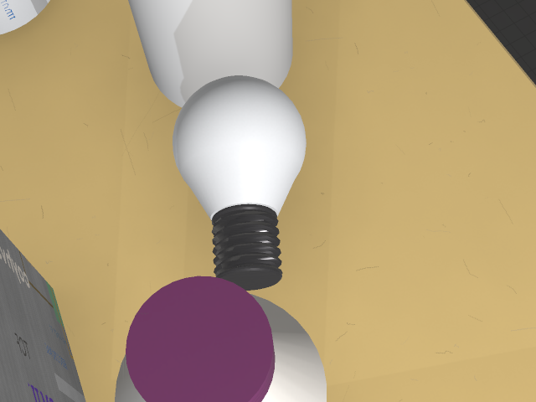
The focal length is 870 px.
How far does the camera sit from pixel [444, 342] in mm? About 337 mm.
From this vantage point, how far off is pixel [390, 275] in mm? About 349 mm.
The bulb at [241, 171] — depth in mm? About 320 mm.
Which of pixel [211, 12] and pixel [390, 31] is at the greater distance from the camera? Pixel [390, 31].
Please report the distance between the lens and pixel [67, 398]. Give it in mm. About 299 mm.
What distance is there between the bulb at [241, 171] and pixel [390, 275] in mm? About 77 mm.
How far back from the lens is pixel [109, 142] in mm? About 377 mm.
